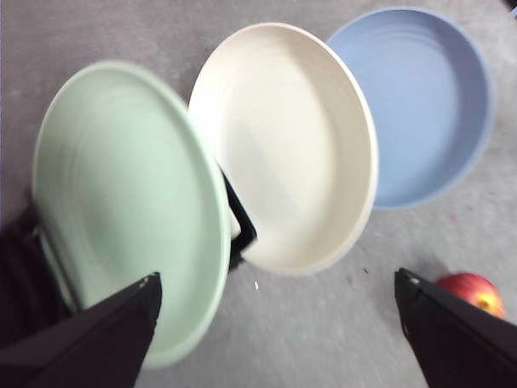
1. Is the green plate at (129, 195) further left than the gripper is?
yes
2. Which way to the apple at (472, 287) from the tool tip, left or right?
Relative to the end effector, the apple at (472, 287) falls on the right.
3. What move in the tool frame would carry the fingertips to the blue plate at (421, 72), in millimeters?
In the end effector's own frame, reaching the blue plate at (421, 72) takes a move of 147 mm to the right, 59 mm up and 310 mm forward.
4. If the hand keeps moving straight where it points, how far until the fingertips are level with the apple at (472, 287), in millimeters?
To be level with the apple at (472, 287), the gripper must still advance 222 mm.
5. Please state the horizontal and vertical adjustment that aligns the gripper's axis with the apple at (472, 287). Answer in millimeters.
To line the gripper up with the apple at (472, 287) in its own frame, it should move 195 mm to the right and 143 mm down.
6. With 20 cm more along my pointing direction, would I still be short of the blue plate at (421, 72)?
yes
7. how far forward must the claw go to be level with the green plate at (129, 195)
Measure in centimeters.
The forward offset of the green plate at (129, 195) from the gripper's fingertips along the gripper's axis is 17.0 cm.
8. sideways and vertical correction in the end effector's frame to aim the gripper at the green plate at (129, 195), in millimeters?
The sideways and vertical offset from the gripper's axis to the green plate at (129, 195) is 115 mm to the left and 27 mm down.
